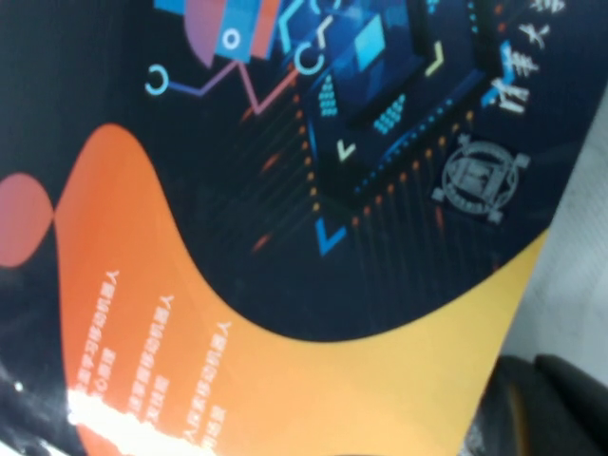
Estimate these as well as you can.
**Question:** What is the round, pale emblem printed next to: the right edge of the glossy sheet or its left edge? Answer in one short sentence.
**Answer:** The round emblem is next to the right edge of the glossy sheet.

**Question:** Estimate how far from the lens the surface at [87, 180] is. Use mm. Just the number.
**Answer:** 134

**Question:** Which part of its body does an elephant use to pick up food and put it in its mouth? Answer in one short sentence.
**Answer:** An elephant uses its trunk to pick up food.

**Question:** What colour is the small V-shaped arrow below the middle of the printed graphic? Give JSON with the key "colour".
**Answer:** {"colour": "blue"}

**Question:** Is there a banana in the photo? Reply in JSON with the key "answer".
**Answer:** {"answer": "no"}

